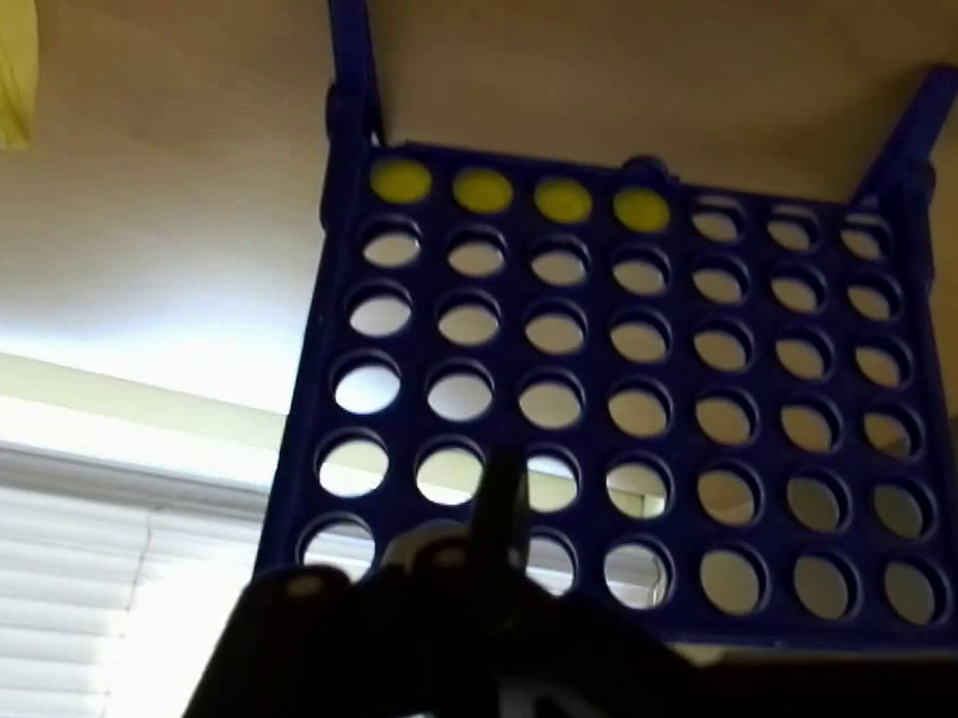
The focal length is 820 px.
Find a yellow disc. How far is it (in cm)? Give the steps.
Position in the image: (482, 187)
Endpoints: (453, 190), (512, 190)
Apparent span = 512 − 453 = 59 px
Physical span ≈ 2.6 cm
Distance = focal length × physical span / apparent span = 820 × 2.6 / 59 = 36.1 cm
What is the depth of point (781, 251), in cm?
36.6
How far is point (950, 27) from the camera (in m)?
0.351
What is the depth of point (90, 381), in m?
0.703
